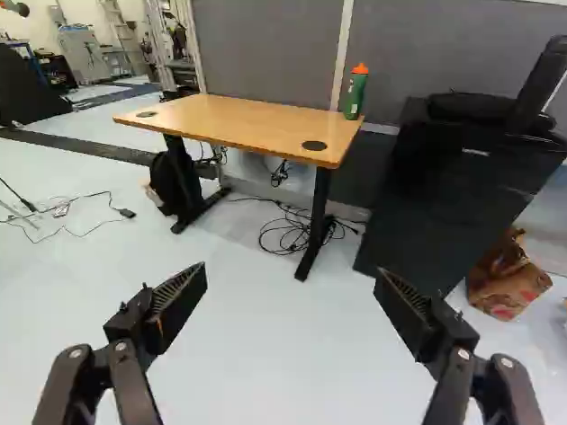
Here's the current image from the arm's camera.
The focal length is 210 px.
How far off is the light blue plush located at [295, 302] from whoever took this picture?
not in frame
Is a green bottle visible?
yes
